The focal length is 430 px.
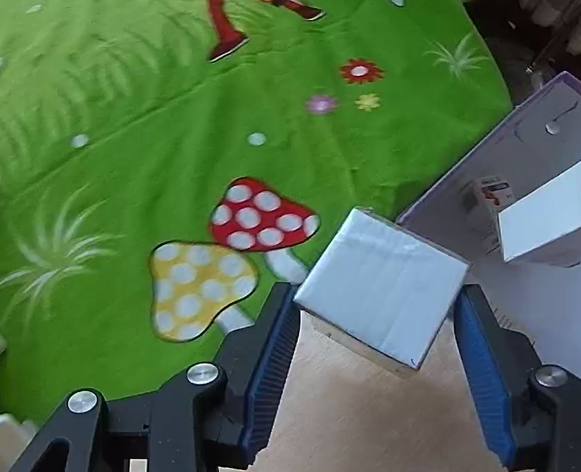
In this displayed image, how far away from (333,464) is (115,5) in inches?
14.36

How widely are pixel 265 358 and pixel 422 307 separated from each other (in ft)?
0.145

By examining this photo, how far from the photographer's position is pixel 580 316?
14.18 inches

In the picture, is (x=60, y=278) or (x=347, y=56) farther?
(x=347, y=56)

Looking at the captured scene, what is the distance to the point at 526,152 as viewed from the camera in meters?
0.445

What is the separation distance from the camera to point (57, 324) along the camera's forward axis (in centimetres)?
21.1

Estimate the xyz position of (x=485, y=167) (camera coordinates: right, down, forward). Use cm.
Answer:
(18.8, -6.4, 37.8)

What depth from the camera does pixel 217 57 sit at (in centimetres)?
29.7

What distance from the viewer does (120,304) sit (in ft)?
0.726

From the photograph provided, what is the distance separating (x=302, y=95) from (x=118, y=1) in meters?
0.193

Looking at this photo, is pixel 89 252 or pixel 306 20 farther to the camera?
pixel 306 20

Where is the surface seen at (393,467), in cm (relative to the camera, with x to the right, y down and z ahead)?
(3.9, 10.2, 16.2)

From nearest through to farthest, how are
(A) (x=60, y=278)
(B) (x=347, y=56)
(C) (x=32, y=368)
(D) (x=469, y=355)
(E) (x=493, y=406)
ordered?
(E) (x=493, y=406), (D) (x=469, y=355), (C) (x=32, y=368), (A) (x=60, y=278), (B) (x=347, y=56)

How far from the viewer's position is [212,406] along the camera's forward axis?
8.0 cm

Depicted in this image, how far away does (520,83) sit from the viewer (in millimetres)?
1171

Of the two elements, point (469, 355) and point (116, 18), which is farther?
point (116, 18)

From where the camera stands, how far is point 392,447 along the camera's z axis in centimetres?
16.6

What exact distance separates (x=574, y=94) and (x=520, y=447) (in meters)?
0.444

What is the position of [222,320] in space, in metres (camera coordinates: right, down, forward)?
(-0.037, 0.046, 0.227)

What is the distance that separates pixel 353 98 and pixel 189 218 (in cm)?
15.0

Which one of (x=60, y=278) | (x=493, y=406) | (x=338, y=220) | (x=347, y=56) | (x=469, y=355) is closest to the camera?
(x=493, y=406)

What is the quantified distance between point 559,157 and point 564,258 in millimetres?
283

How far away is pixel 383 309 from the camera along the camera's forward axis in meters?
0.110
